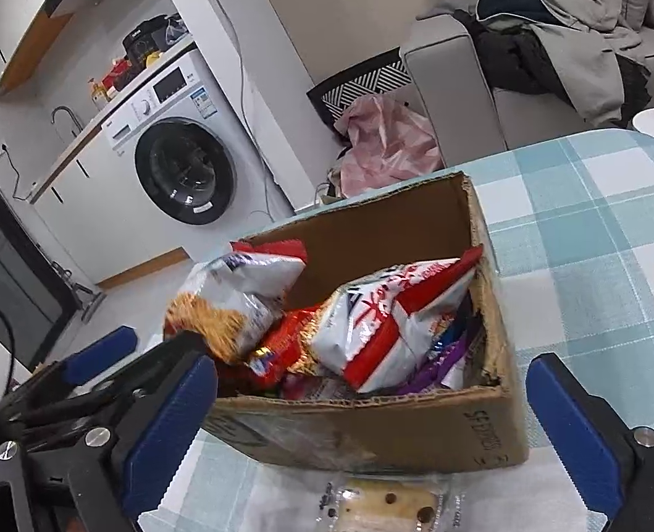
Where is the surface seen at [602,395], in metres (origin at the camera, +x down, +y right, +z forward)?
(0.081, 0.162, 0.174)

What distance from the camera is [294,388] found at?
19.9 centimetres

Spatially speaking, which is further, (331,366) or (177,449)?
(331,366)

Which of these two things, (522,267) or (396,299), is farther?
(522,267)

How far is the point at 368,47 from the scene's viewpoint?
1529mm

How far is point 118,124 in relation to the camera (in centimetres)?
138.2

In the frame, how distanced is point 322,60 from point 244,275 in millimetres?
1713

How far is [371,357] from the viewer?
14.6cm

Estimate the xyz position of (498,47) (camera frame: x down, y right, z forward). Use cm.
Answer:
(-56.3, 42.6, 78.1)

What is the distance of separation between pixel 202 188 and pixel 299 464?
1486mm

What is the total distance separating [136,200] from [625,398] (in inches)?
80.46

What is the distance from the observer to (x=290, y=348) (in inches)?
7.85

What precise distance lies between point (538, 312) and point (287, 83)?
58.44 inches

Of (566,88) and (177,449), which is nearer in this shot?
(177,449)

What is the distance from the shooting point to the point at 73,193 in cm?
187.8

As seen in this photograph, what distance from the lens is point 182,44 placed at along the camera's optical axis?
1.17 metres

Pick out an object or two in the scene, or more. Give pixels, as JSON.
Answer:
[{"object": "clear-wrapped biscuit packet", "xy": [385, 523]}]

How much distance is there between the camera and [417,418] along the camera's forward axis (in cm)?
14.2
